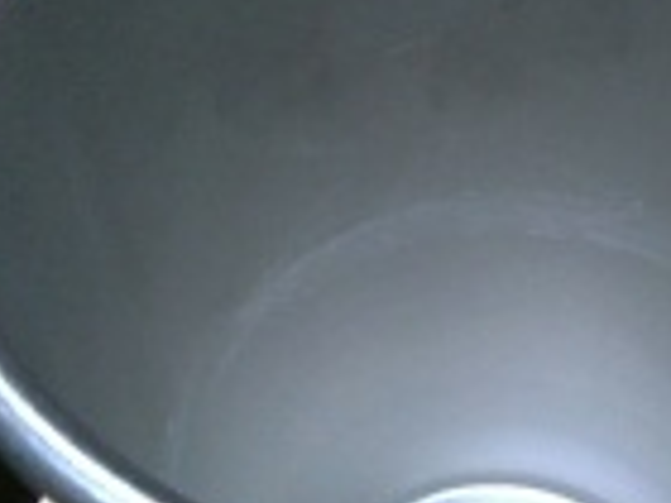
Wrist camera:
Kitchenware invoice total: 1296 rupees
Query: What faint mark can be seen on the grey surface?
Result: a pale curved line
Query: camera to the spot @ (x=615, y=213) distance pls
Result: The camera is 11.6 cm from the spot @ (x=615, y=213).
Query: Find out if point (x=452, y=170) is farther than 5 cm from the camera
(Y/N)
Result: Y
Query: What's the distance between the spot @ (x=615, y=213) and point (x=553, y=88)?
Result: Around 1.8 cm.
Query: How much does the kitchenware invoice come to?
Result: 1296 rupees
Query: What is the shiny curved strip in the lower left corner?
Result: a rounded rim or edge
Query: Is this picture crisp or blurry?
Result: blurry
